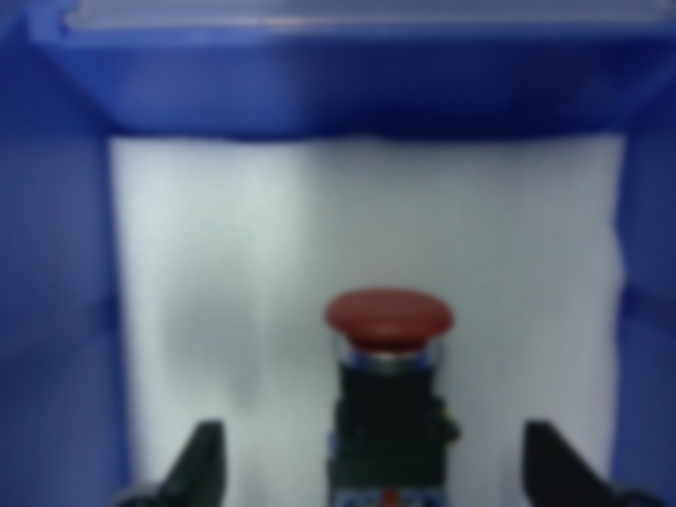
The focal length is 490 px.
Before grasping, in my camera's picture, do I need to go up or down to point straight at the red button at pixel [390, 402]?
Up.
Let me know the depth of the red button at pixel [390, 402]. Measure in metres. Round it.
0.14 metres.
